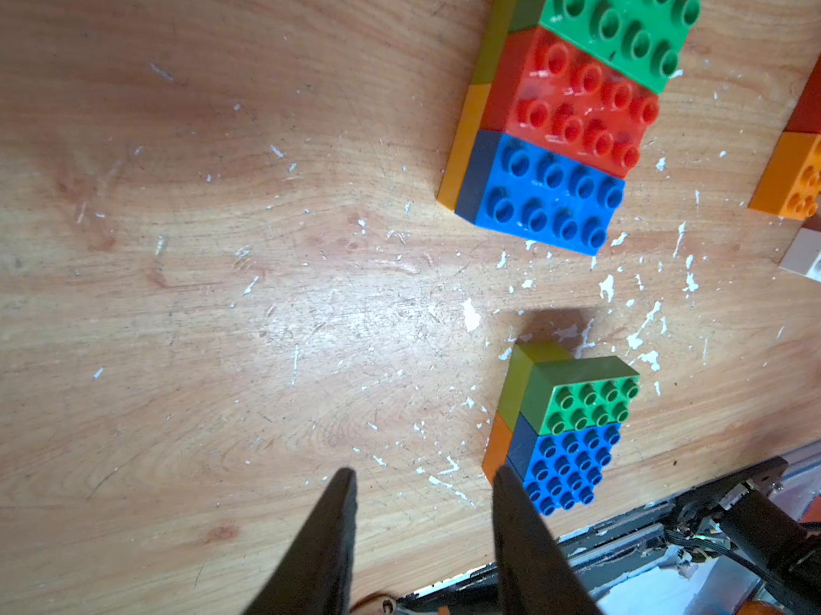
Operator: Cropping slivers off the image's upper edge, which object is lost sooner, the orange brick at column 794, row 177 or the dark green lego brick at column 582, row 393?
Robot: the orange brick
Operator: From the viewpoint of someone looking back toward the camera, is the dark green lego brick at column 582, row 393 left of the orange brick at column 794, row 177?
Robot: no
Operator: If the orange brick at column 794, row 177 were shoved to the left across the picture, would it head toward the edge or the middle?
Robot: the middle
